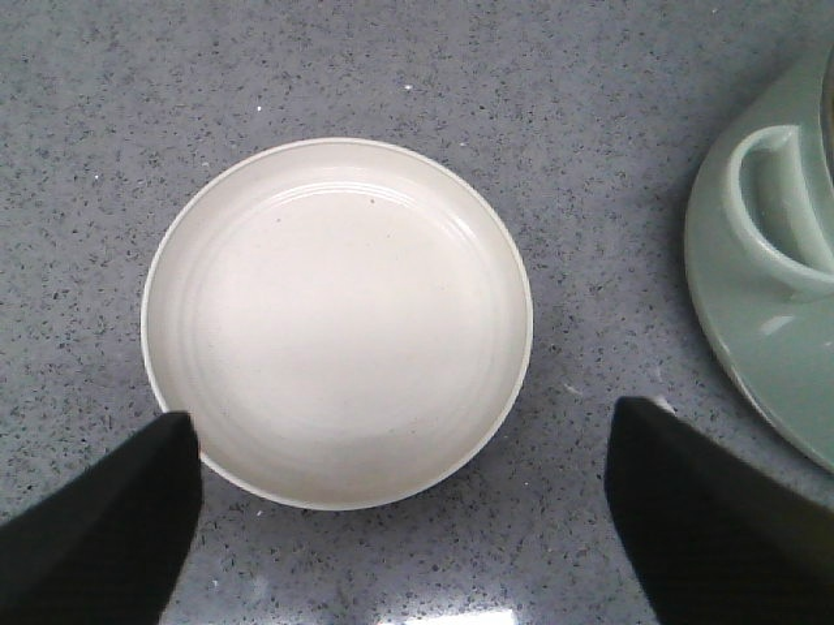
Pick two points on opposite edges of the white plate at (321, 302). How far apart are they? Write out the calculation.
Actual size: about 19.7 cm
Opposite edges: (220, 174), (454, 469)
Size in the image = sqrt((454 - 220)^2 + (469 - 174)^2) = 377 px
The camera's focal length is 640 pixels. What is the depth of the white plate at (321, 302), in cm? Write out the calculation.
Depth = focal length * actual size / size in the image = 640 * 19.7 / 377 = 33.4 cm
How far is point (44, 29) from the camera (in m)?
0.413
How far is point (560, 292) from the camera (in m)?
0.375
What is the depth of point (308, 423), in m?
0.327
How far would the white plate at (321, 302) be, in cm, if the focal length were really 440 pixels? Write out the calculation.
Depth = focal length * actual size / size in the image = 440 * 19.7 / 377 = 23.0 cm
